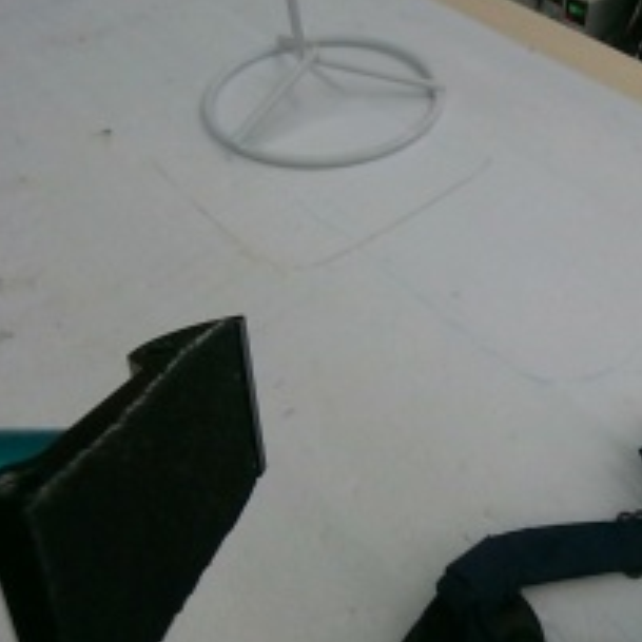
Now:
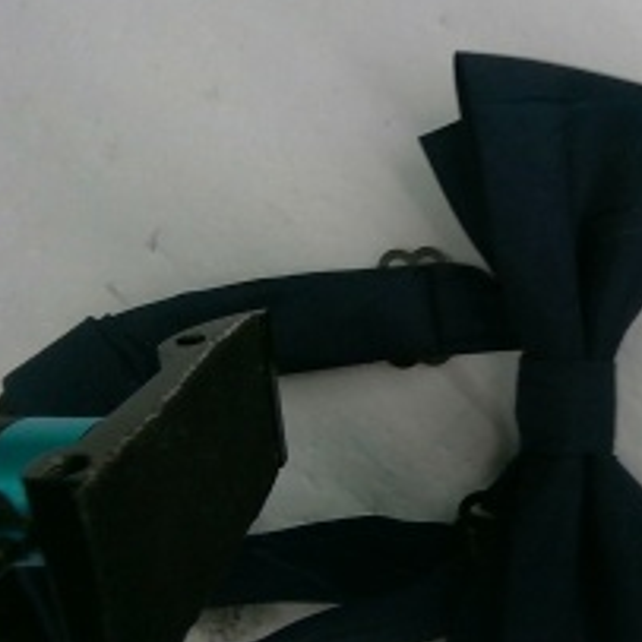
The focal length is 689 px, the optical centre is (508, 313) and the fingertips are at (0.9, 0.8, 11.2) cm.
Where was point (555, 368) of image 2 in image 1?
out of view
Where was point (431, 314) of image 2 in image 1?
out of view
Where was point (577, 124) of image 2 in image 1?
out of view
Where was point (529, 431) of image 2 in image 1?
out of view
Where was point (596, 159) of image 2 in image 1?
out of view
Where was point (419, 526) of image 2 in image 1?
out of view
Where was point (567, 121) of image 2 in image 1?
out of view
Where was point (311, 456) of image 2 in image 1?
[587, 632]
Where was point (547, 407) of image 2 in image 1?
out of view
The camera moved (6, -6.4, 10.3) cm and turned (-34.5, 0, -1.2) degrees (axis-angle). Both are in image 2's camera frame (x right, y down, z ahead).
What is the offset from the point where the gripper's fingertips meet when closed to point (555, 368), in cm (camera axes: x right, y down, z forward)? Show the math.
Match in image 1: out of view, so can't triangulate
Depth: about 10.4 cm
Right of the camera = (x - centre x) * depth / focal length = (555 - 508) * 10.4 / 689 = 0.7 cm
Down from the camera = (y - centre y) * depth / focal length = (368 - 313) * 10.4 / 689 = 0.8 cm
Offset = (right, down, depth) - fingertips = (0.7, 0.8, 10.4) - (0.9, 0.8, 11.2) = (-0.2, 0.0, -0.8) cm
Between the fingers? yes
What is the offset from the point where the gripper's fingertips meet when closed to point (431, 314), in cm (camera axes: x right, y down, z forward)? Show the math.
Match in image 1: out of view, so can't triangulate
Depth: about 12.6 cm
Right of the camera = (x - centre x) * depth / focal length = (431 - 508) * 12.6 / 689 = -1.4 cm
Down from the camera = (y - centre y) * depth / focal length = (314 - 313) * 12.6 / 689 = 0.0 cm
Offset = (right, down, depth) - fingertips = (-1.4, 0.0, 12.6) - (0.9, 0.8, 11.2) = (-2.3, -0.8, 1.4) cm
Between the fingers? no
